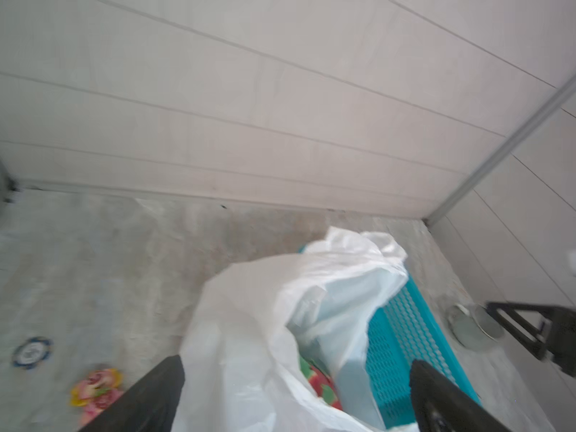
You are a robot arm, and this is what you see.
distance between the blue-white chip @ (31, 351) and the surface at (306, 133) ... 586 mm.
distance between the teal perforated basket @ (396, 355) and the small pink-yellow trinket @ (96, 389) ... 529 mm.
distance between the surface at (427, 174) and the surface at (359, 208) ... 231 mm.
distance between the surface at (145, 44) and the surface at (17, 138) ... 302 mm.
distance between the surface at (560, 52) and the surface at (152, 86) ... 882 mm.
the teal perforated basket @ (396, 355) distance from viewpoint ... 501 mm.
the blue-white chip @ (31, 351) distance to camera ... 346 mm.
